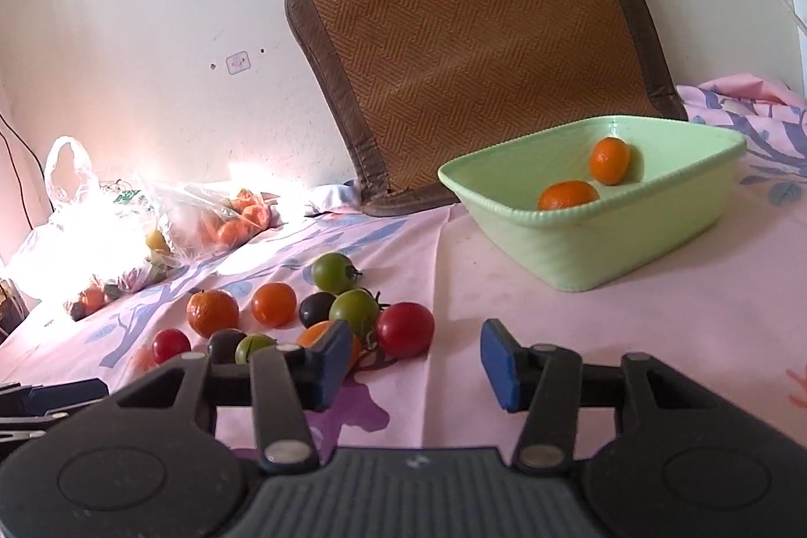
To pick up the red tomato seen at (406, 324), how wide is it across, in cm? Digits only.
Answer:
2.8
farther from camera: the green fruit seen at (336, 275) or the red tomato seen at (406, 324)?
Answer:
green fruit
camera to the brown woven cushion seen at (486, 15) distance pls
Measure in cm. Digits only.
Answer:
41.9
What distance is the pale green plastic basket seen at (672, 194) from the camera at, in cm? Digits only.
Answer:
18.6
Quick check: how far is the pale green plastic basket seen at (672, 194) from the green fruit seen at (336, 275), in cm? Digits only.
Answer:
21.2
